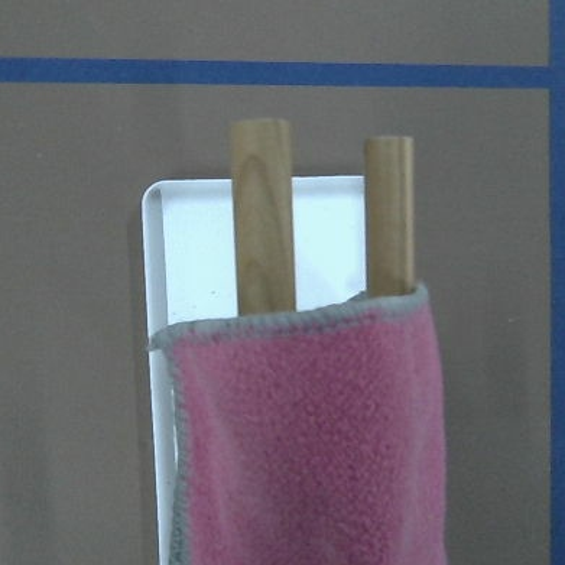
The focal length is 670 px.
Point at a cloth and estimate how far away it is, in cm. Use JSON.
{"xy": [309, 411], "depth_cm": 15.8}
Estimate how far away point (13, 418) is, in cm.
28.4
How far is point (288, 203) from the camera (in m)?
0.169
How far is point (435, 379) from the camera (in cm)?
18.3
